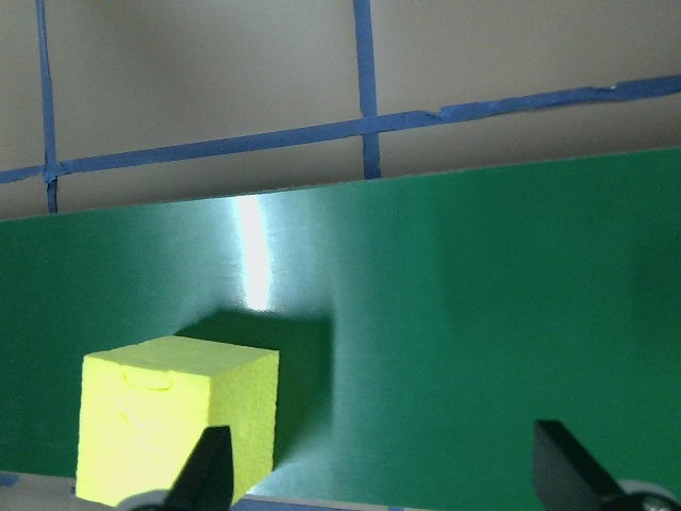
Operator: depth of the block located at (x=176, y=421)
A) 56.4cm B) 95.2cm C) 19.7cm D) 33.3cm
Robot: C
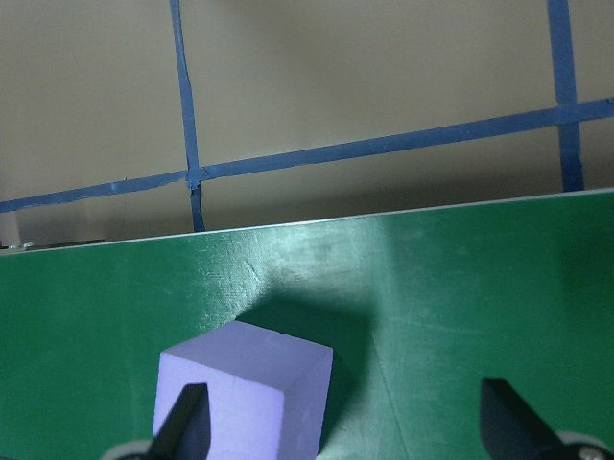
Operator: depth of the point at (x=565, y=277)
A) 10.0cm B) 5.5cm C) 3.0cm D) 18.2cm
Robot: D
